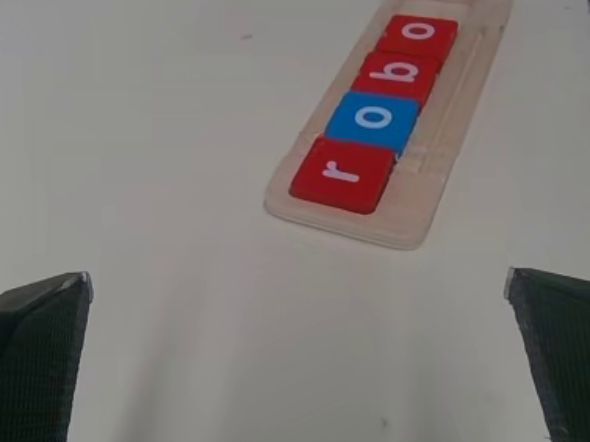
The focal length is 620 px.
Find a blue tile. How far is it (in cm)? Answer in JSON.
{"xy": [365, 118], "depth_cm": 22.9}
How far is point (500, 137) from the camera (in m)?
0.22
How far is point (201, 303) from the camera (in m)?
0.19
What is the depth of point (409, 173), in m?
0.21
